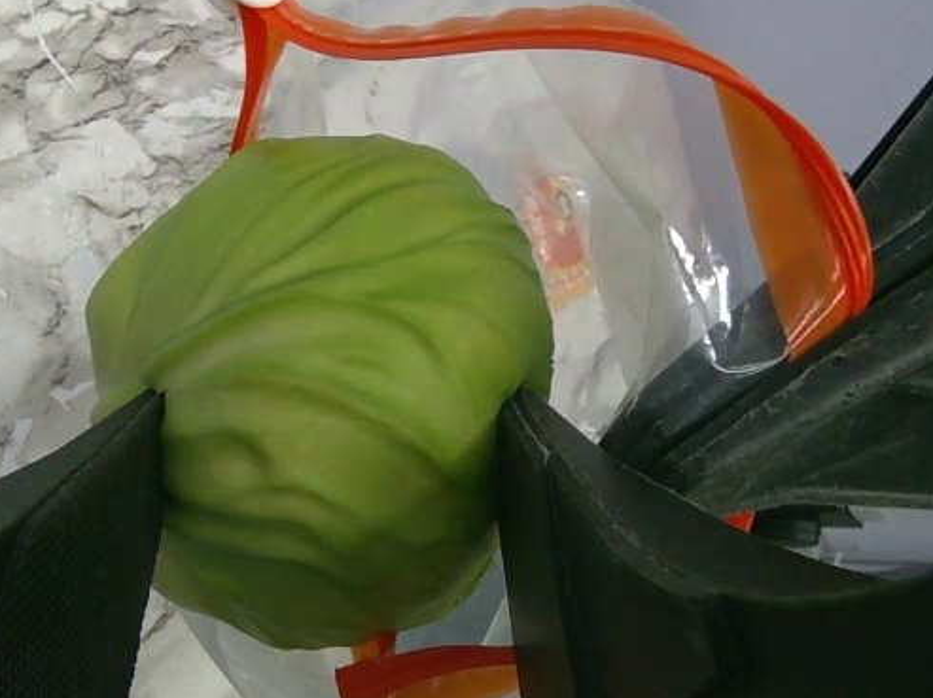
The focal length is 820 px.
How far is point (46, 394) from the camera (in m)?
0.30
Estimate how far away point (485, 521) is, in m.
0.13
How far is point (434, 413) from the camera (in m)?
0.12
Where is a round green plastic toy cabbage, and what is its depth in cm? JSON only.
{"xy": [322, 307], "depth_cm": 12.3}
